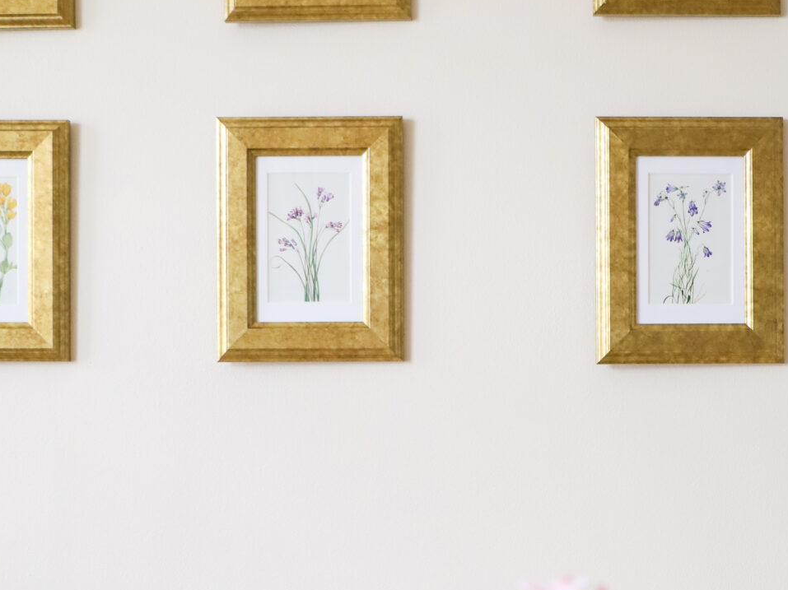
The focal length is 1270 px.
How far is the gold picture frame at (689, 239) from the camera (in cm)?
168.6
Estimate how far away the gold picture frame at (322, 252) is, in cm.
169.7
